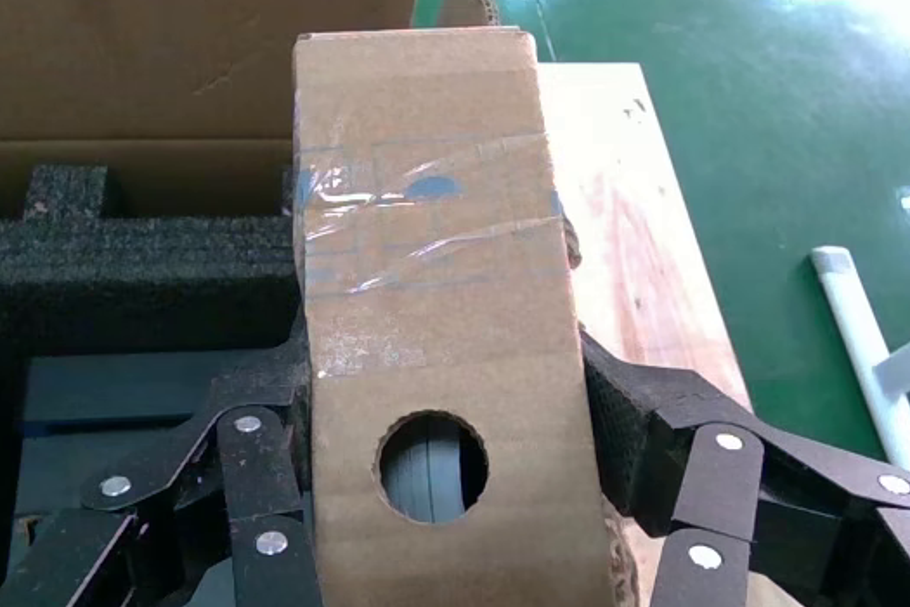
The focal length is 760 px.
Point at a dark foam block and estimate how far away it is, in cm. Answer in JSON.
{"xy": [61, 283], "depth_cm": 38.1}
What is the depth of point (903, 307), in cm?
143.6
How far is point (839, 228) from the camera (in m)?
1.490
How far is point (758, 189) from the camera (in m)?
1.497
